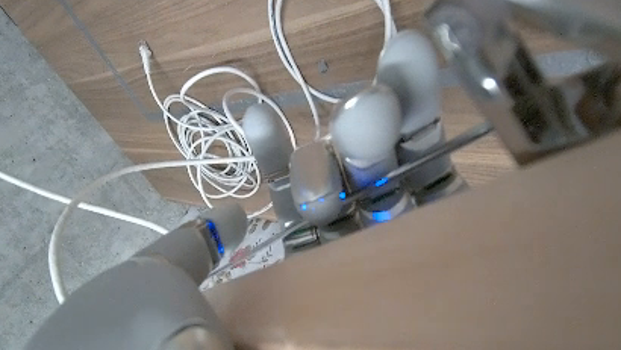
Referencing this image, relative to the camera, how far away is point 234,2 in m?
0.38

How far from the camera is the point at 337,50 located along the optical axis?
36.4cm

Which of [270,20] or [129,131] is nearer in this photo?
[270,20]

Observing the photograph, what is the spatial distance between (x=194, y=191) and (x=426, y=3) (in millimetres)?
635

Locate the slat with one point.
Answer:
(533,293)

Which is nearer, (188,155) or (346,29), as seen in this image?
(346,29)

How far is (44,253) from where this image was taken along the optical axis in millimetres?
680

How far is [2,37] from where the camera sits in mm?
632

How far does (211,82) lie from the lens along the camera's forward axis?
48.9cm

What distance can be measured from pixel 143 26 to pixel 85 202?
47.1 cm

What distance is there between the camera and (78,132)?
738 millimetres

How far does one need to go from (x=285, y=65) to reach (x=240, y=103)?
11.4cm

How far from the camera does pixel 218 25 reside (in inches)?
16.27

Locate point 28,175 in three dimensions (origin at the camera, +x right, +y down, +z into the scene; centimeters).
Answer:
(-59.1, 0.0, 65.9)

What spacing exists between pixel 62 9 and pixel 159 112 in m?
0.20

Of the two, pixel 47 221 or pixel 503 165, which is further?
pixel 47 221

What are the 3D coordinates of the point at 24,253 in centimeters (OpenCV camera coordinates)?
(-60.4, 15.2, 65.1)

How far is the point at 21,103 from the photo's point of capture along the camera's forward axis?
65.5 centimetres
